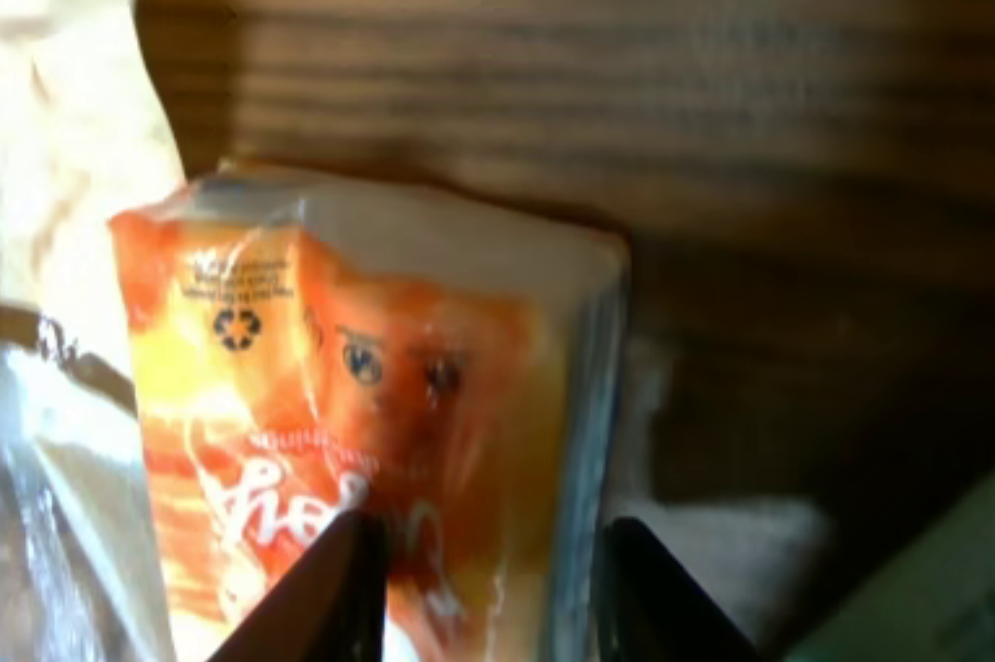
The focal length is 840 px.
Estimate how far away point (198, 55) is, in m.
0.104
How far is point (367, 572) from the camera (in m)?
0.083
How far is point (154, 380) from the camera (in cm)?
9.1
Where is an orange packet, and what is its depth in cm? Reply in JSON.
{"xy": [377, 325], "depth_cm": 8.0}
